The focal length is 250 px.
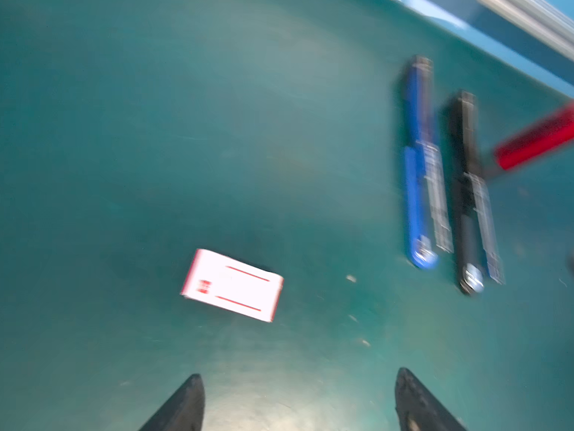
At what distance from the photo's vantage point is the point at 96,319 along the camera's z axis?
0.19 metres

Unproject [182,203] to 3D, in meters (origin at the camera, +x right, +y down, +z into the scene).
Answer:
(-0.092, -0.009, 0.230)

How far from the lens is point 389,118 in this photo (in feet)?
1.14

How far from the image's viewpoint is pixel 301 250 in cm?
25.2

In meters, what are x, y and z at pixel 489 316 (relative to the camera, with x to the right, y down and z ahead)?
(0.265, 0.123, 0.307)

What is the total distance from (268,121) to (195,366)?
23.1cm

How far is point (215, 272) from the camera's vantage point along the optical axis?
0.695ft

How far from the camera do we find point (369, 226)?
28.6 centimetres

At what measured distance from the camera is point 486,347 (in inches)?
11.46

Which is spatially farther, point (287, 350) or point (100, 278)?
point (287, 350)

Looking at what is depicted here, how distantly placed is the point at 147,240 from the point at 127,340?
72 millimetres

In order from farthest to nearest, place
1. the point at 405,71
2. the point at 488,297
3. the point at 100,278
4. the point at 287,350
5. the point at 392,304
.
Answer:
the point at 405,71, the point at 488,297, the point at 392,304, the point at 287,350, the point at 100,278

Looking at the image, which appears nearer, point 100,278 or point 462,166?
point 100,278

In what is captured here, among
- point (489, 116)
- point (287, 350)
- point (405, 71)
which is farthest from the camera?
point (489, 116)

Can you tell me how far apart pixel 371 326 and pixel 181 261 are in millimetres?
194

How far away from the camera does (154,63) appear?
260 mm

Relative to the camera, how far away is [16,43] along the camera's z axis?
0.745ft

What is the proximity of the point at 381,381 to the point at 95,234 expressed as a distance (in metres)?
0.28

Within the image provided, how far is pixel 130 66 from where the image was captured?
0.25 metres

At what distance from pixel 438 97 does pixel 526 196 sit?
0.22 metres

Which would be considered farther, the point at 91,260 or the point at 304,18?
the point at 304,18

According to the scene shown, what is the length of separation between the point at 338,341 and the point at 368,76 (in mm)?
325

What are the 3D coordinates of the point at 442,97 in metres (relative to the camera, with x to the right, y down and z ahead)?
(0.251, -0.175, 0.402)
